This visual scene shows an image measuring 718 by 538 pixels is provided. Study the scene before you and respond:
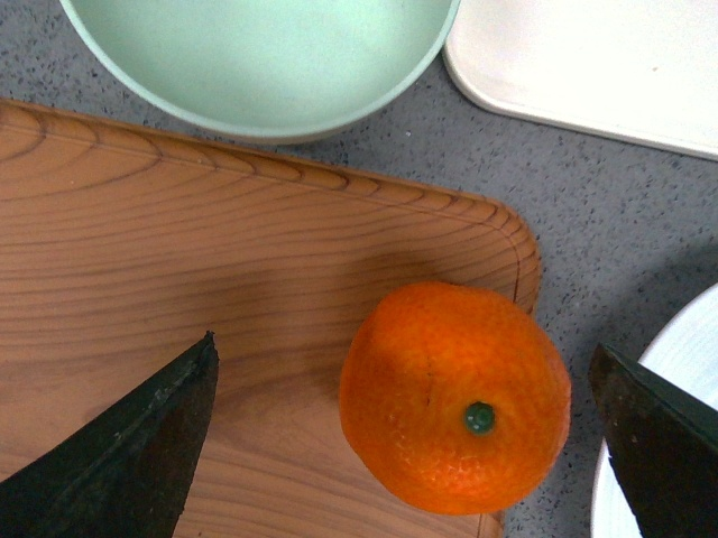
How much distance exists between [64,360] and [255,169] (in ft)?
0.350

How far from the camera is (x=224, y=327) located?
0.182 meters

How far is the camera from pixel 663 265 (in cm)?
22.0

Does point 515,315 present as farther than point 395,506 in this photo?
No

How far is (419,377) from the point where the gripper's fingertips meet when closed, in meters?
0.023

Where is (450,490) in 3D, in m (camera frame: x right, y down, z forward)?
(0.025, 0.058, 0.120)

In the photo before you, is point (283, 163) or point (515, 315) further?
point (283, 163)

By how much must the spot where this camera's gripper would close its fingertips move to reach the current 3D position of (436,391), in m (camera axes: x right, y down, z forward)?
(0.011, 0.013, 0.018)

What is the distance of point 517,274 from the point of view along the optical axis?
0.650ft

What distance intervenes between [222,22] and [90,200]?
0.094 meters

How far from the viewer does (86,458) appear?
64 mm

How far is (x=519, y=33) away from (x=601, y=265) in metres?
0.119

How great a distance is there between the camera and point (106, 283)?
17.7cm

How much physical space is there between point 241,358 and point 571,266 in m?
0.158

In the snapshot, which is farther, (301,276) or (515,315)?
(301,276)

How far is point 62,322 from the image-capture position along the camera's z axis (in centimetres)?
17.4

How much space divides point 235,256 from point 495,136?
0.133 metres

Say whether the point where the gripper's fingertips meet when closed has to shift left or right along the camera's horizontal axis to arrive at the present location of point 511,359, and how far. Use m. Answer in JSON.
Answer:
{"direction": "right", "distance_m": 0.032}

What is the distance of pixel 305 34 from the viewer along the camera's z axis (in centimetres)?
19.6

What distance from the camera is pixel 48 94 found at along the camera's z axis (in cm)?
18.9

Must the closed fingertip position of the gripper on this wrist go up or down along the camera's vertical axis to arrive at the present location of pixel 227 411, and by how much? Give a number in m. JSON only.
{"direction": "down", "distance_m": 0.037}

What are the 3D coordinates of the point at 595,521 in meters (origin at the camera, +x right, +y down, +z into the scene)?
(0.093, 0.096, 0.174)

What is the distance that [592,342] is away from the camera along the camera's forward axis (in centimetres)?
21.2

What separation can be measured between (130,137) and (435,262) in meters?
0.137

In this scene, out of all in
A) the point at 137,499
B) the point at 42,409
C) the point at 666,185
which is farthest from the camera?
the point at 666,185

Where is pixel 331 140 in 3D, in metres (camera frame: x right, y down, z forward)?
(-0.012, -0.062, 0.204)

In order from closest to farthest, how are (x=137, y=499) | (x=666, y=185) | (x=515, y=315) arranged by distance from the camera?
(x=137, y=499), (x=515, y=315), (x=666, y=185)
